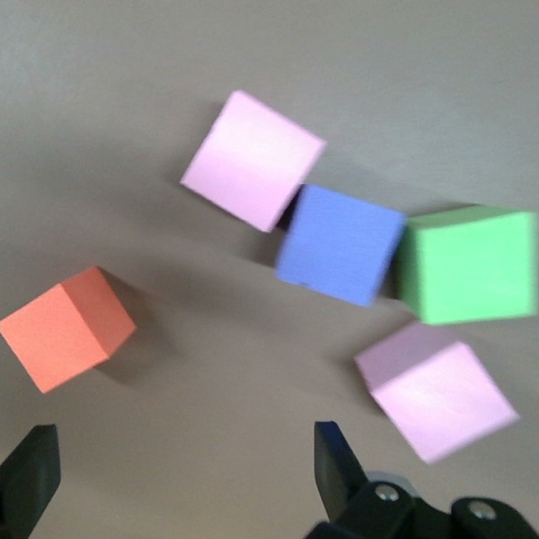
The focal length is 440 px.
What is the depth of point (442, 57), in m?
0.278
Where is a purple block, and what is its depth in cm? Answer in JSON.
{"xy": [254, 163], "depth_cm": 25.4}
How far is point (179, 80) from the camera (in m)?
0.304
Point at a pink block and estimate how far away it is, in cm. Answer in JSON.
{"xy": [437, 385], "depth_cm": 26.6}
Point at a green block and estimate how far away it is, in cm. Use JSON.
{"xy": [468, 264], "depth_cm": 24.9}
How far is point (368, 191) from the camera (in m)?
0.302
